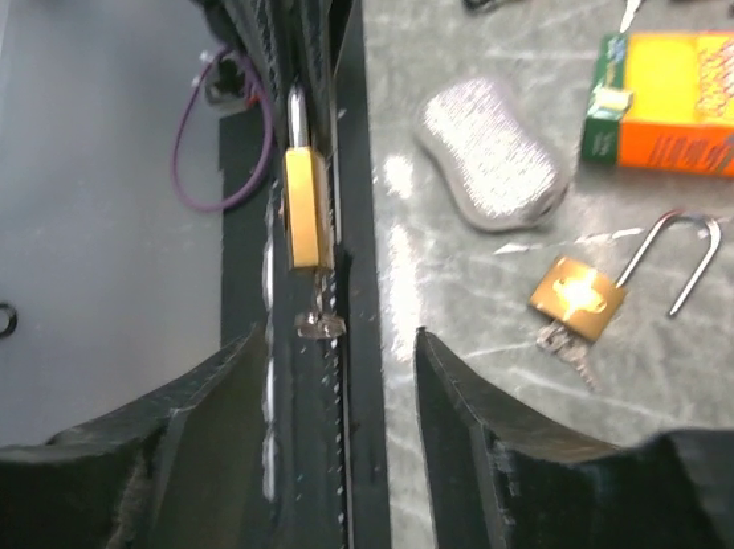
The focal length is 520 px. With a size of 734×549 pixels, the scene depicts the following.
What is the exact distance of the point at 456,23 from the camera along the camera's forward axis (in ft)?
1.675

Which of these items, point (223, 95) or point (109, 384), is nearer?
point (109, 384)

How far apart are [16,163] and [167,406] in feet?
2.384

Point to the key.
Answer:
(318, 320)

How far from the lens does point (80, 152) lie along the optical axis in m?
0.626

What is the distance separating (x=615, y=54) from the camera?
0.379 m

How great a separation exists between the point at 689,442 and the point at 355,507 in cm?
42.5

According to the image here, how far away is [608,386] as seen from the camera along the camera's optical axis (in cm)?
38.2

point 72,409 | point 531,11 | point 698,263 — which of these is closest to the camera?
point 698,263

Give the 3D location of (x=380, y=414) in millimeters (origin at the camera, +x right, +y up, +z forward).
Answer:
(11, -117, 433)

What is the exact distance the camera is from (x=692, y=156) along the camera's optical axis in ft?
1.255

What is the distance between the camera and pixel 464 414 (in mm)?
87

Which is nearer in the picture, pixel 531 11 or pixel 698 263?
pixel 698 263

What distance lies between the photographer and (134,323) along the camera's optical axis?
1.734ft

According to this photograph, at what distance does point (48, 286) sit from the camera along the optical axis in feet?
1.910

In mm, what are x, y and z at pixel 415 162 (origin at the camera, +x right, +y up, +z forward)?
(44, 104, 482)

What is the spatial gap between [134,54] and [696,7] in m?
0.604

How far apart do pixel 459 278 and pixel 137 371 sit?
328 millimetres
